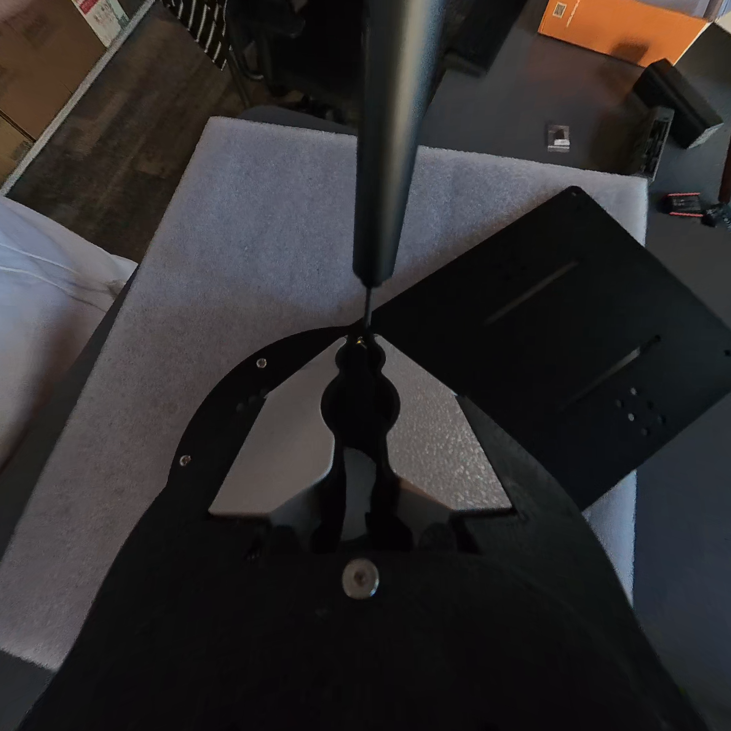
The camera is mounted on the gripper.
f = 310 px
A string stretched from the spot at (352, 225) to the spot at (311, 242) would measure 3cm.
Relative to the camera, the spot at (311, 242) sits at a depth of 18cm.
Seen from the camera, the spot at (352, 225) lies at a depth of 18cm.
